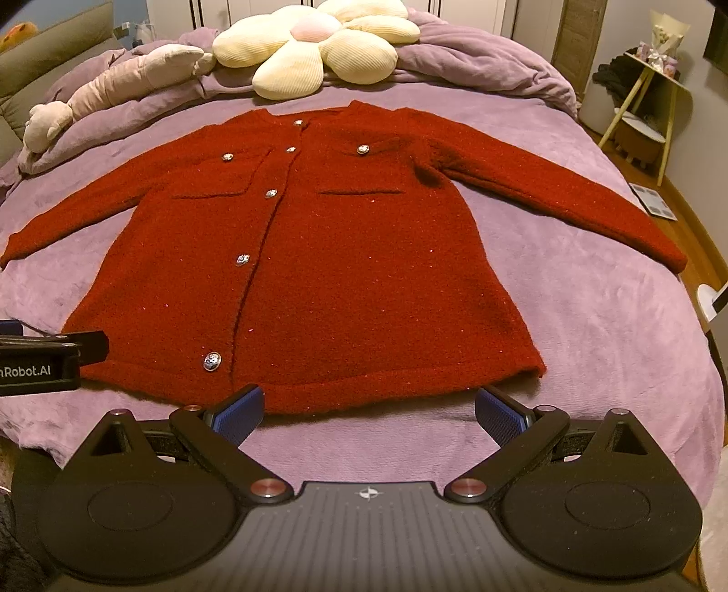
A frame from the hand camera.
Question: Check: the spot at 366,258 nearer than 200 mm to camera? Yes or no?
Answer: No

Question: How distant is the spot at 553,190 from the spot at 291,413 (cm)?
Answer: 42.5 cm

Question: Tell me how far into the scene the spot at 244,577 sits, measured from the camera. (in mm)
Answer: 34 mm

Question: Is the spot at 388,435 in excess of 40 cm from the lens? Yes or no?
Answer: No

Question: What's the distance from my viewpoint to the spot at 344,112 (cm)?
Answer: 54.1 cm

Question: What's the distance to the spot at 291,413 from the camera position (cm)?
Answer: 25.7 cm

